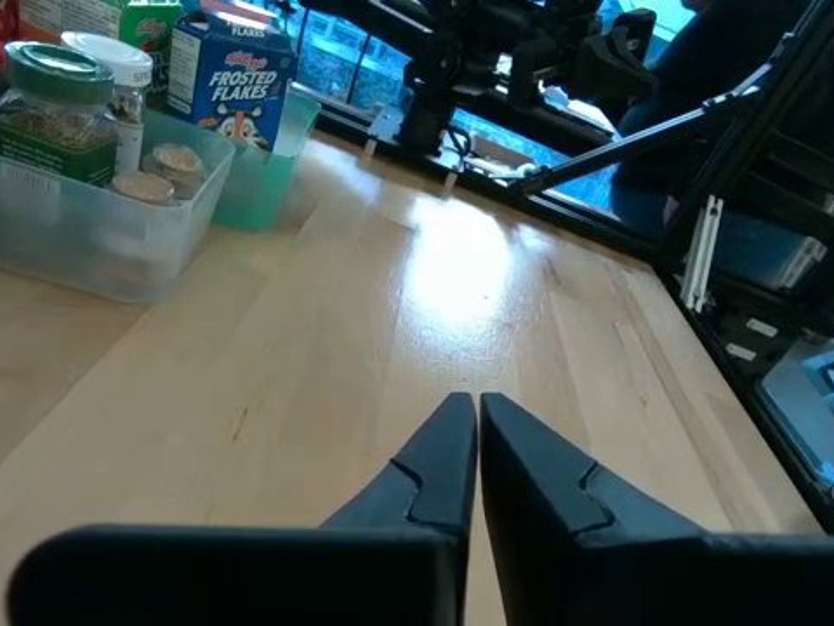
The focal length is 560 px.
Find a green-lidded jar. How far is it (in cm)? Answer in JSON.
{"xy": [54, 120], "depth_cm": 26.1}
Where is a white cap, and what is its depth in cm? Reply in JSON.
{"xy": [131, 63], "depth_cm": 29.8}
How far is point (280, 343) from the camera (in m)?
0.33
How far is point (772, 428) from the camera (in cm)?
48.3
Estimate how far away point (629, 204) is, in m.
0.82
